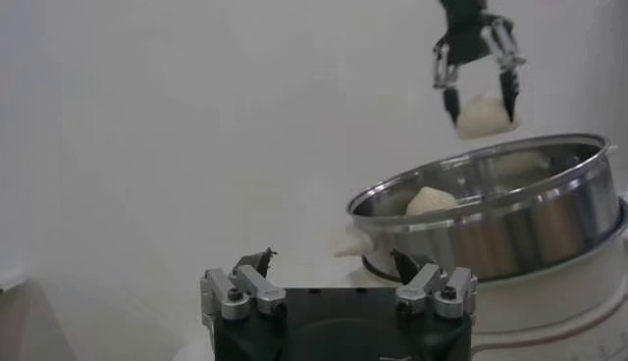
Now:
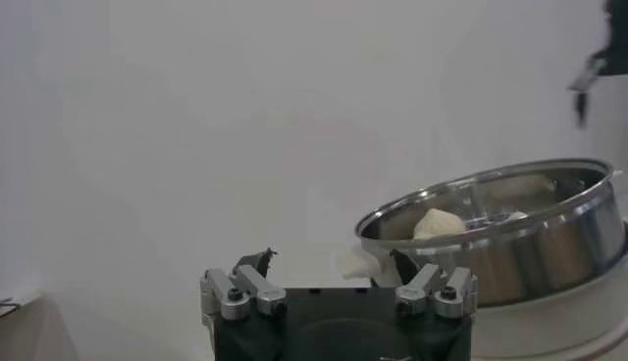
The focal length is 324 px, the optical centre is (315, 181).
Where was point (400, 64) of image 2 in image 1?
[394, 40]
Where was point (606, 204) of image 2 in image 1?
[602, 177]
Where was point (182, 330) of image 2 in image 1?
[174, 312]
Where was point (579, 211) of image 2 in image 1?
[573, 184]
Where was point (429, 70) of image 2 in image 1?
[423, 47]
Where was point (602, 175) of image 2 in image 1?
[598, 149]
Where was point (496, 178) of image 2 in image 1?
[489, 155]
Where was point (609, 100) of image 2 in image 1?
[604, 78]
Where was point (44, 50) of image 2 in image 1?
[18, 23]
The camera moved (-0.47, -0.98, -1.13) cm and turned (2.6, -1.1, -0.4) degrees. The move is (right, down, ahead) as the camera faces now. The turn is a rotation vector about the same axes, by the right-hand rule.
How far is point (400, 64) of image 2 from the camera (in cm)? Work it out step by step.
Match in image 1: (394, 40)
Lens distortion: small
With the camera's turn undone = (394, 40) rotated by (-2.6, 1.1, 0.4) degrees = (400, 57)
Shift in y = 57 - 64 = -7 px, too small to triangulate
Depth ≈ 70.5 cm
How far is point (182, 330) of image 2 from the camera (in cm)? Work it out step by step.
Match in image 1: (174, 312)
Lens distortion: small
With the camera's turn undone = (174, 312) rotated by (-2.6, 1.1, 0.4) degrees = (178, 327)
Shift in x = 178 - 182 = -4 px, too small to triangulate
Depth ≈ 69.3 cm
